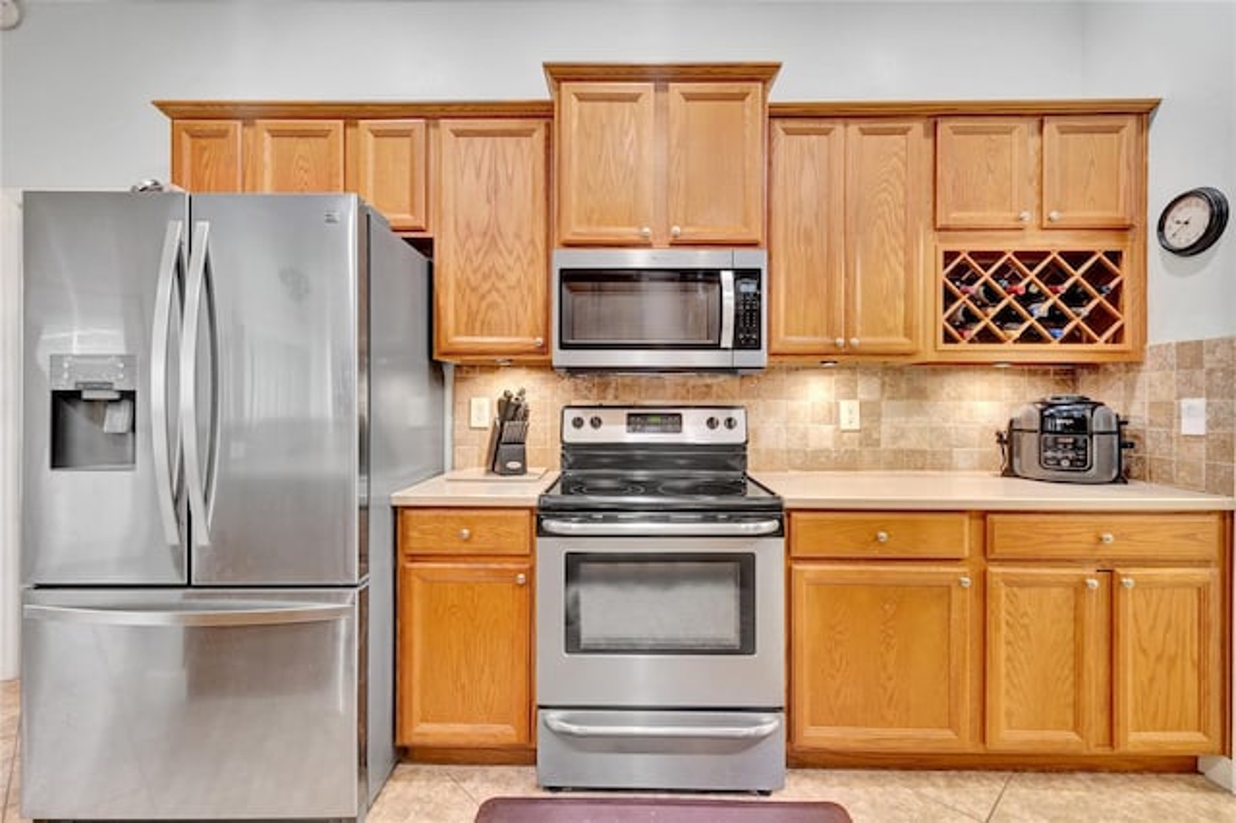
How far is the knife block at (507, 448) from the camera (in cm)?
244.3
